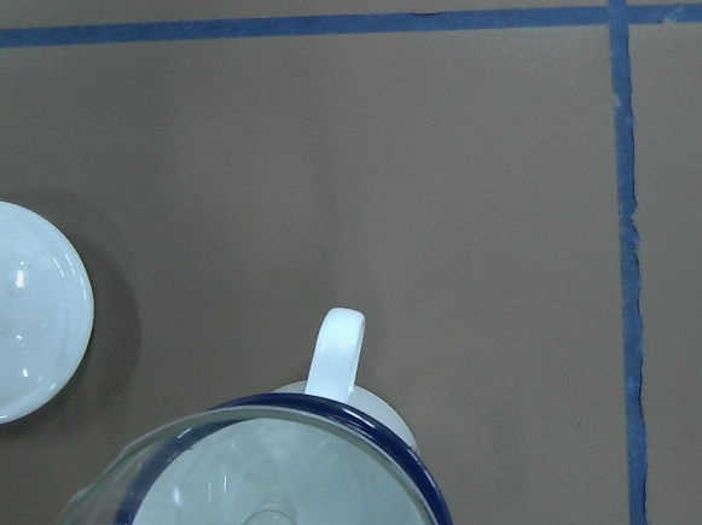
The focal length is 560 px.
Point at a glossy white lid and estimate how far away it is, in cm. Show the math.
Location: (46, 298)
Opposite edges: (46, 221), (46, 401)
Size in the image = 401 - 221 = 180 px
Real size ≈ 8.8 cm
Distance from the camera = focal length × real size / size in the image = 560 × 8.8 / 180 = 27.4 cm
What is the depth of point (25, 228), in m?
0.27
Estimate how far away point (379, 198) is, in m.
0.28
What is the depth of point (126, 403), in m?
0.28
